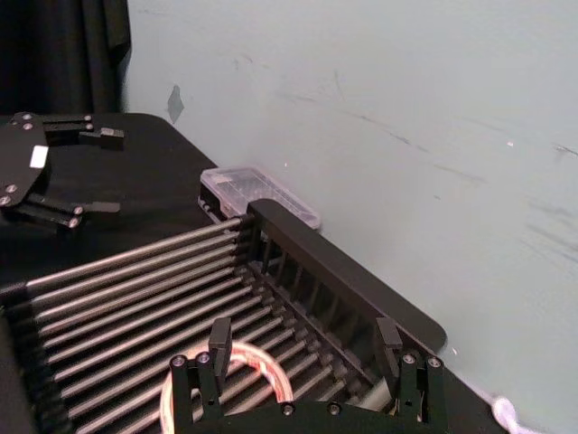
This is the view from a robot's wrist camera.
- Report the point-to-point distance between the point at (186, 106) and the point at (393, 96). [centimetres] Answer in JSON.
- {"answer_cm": 45.7}
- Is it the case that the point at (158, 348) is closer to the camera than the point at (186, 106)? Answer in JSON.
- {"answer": true}
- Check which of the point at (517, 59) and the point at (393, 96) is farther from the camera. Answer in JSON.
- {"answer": "point at (393, 96)"}
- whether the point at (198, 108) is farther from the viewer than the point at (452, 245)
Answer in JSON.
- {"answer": true}
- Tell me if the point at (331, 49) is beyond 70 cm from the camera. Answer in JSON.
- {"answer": false}
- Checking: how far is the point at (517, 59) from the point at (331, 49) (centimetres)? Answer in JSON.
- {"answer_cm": 19.0}
